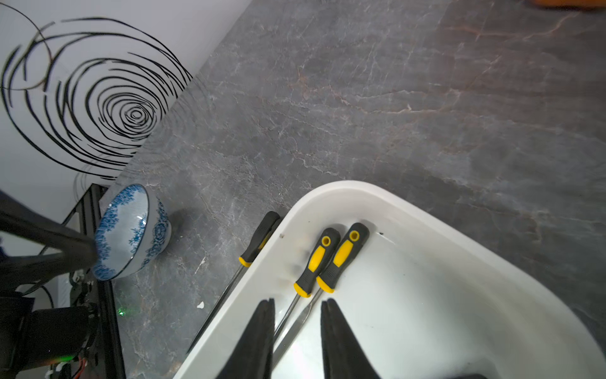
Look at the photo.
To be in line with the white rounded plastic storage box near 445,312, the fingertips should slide 10 centimeters right.
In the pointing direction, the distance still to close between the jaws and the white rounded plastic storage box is 3 centimeters.
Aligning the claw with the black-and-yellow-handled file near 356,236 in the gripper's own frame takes 5 centimeters right and 3 centimeters down.
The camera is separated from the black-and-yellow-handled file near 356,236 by 18 centimeters.
